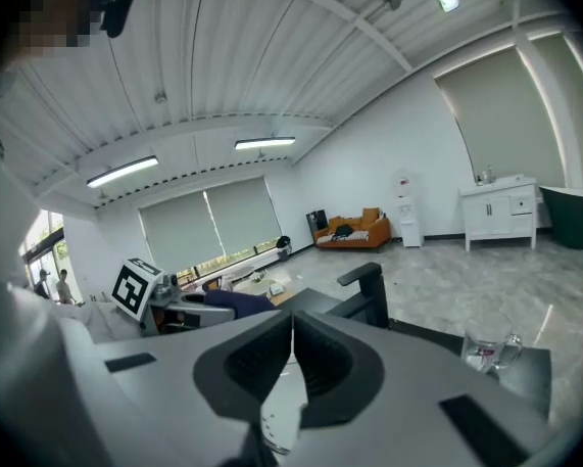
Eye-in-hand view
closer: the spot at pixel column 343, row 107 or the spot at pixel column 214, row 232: spot at pixel column 343, row 107
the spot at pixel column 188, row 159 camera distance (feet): 8.4
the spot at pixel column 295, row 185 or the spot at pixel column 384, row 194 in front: spot at pixel column 384, row 194
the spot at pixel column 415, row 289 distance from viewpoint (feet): 4.3
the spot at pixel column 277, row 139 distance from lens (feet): 8.2
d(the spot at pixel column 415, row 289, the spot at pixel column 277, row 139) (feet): 9.8
